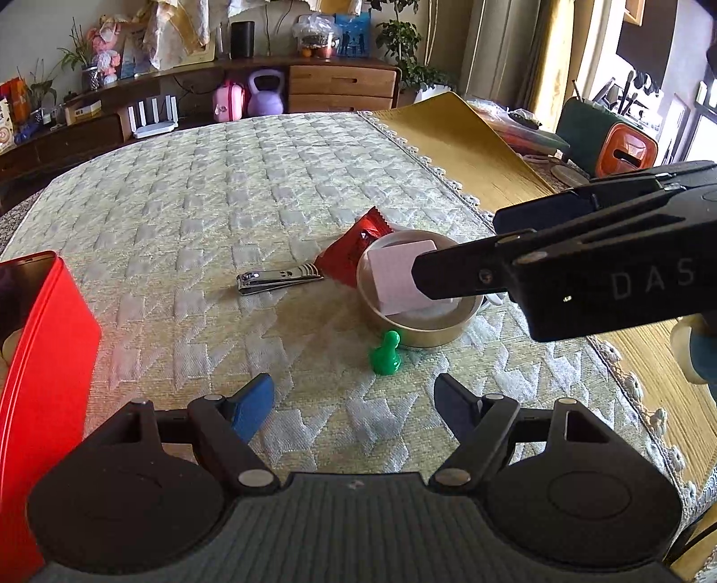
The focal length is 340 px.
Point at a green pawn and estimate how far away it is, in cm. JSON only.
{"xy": [386, 354], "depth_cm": 17.0}
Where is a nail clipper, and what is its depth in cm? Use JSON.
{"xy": [279, 278], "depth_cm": 21.0}
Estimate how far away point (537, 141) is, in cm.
48.2
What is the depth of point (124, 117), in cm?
116.3
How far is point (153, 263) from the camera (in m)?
0.218
